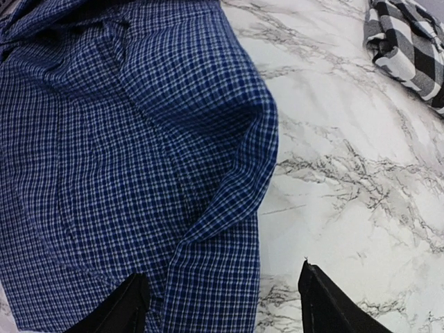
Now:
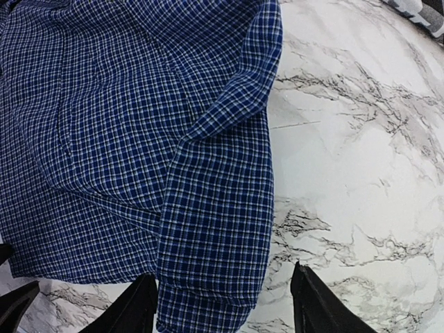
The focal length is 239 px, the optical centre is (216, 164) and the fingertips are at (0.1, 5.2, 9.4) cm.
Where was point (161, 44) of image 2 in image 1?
[157, 124]
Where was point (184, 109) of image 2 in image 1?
[180, 200]
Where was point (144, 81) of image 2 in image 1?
[141, 169]
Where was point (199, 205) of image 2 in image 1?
[196, 295]
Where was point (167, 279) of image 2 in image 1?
out of view
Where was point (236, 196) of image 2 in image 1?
[227, 285]
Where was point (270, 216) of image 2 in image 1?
[255, 299]
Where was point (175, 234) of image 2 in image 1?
[177, 320]
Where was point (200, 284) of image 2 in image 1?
out of view
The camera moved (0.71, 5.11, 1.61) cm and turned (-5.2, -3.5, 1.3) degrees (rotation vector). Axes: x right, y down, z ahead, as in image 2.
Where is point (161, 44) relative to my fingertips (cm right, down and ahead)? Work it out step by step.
In image 1: (157, 124)
Lens distortion: too large to triangulate
Depth ≈ 18.0 cm
Right of the camera ≈ -4.5 cm
Down from the camera ≈ -10.1 cm
Offset = (right, down, depth) - fingertips = (-4.5, -10.1, 18.0) - (0.1, 5.2, 9.4) = (-4.6, -15.3, 8.6) cm
Would the fingertips close on that exact spot? no
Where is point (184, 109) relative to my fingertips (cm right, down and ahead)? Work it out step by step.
In image 1: (180, 200)
Lens distortion: small
With the camera's turn undone = (180, 200) rotated by (5.2, 3.5, -1.3) degrees = (196, 179)
Disparity in y = 179 - 109 = 70 px
Pixels from centre = 179 - 164 = 15 px
Depth = (focal length * move down - pixels from centre * move ahead) / disparity = (239 * 5.11 - 15 * 1.61) / 70 = (1221.29 - 24.15) / 70 = 1197.14 / 70 = 17.1 cm
Right of the camera = (x - centre x) * depth / focal length = (184 - 216) * 17.1 / 239 = -2.3 cm
Down from the camera = (y - centre y) * depth / focal length = (109 - 164) * 17.1 / 239 = -3.9 cm
Offset = (right, down, depth) - fingertips = (-2.3, -3.9, 17.1) - (0.1, 5.2, 9.4) = (-2.4, -9.1, 7.7) cm
Would the fingertips close on that exact spot? no
